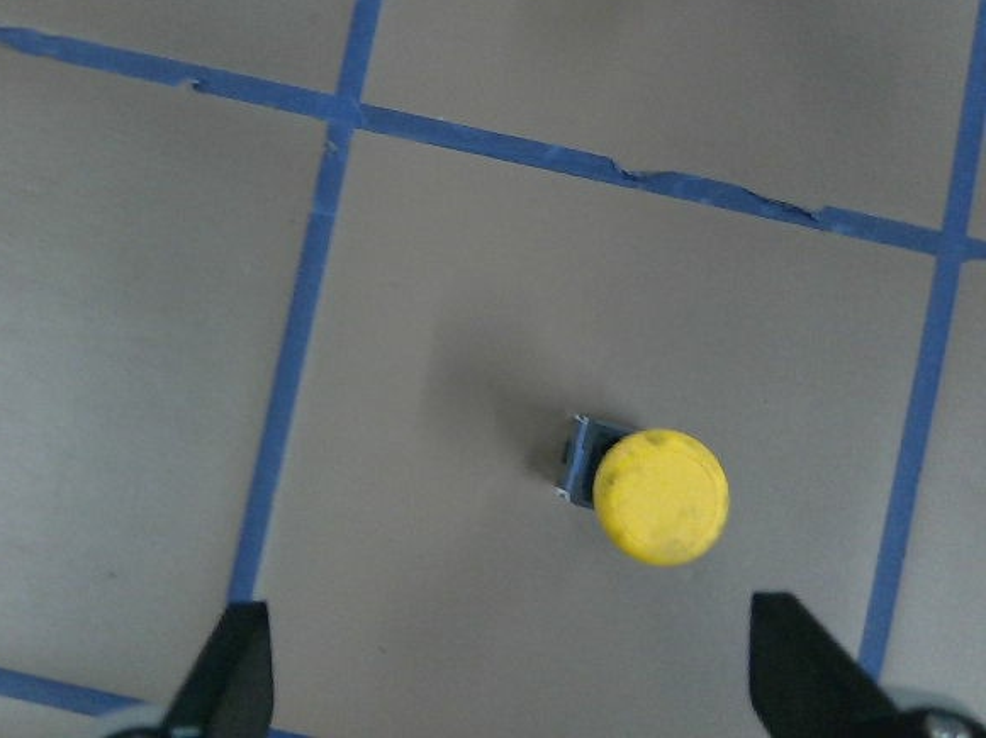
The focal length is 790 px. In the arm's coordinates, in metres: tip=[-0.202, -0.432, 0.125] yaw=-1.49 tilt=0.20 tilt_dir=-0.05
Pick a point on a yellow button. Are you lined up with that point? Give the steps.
Yellow button: at (659, 482)
Going straight down, the gripper lands at: (472, 519)
Error right in the image ≈ 0.048 m
Error up in the image ≈ 0.021 m
Image right, in the arm's axes = (cos(yaw), sin(yaw)) = (cos(-1.49), sin(-1.49)) = (0.081, -0.997)
Image up, in the arm's axes = (-sin(yaw), cos(yaw)) = (0.997, 0.081)
Move = error right · image right + error up · image up = 0.048 · (0.081, -0.997) + 0.021 · (0.997, 0.081) = (0.025, -0.046) m
New position = tip + move = (-0.202, -0.432) + (0.025, -0.046) = (-0.177, -0.478) m
Length of the move = √(0.025² + (-0.046)²) = 0.052 m
Lined up (within 0.02 m)? 0.052 ≥ 0.02, so no
